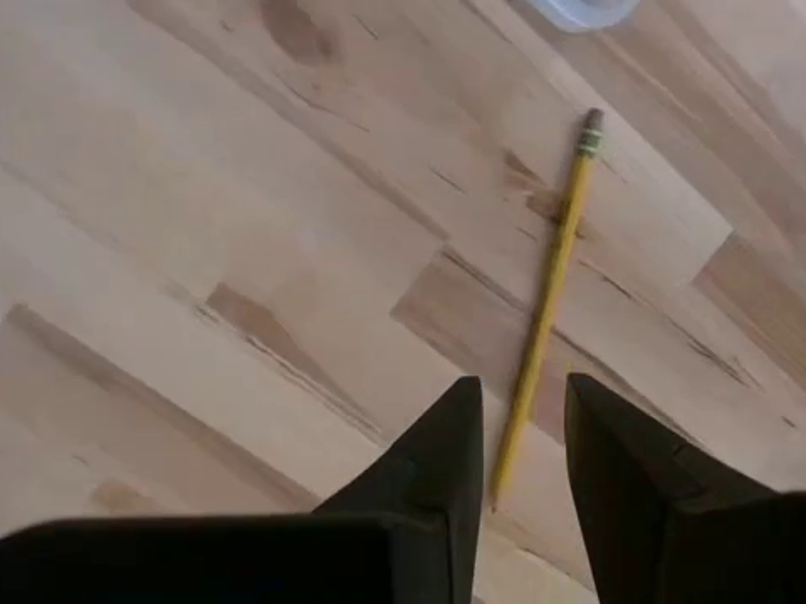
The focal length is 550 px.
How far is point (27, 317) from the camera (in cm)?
21.9
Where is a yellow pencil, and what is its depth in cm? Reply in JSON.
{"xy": [590, 133], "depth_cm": 23.7}
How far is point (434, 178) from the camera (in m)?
0.233
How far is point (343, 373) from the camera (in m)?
0.242
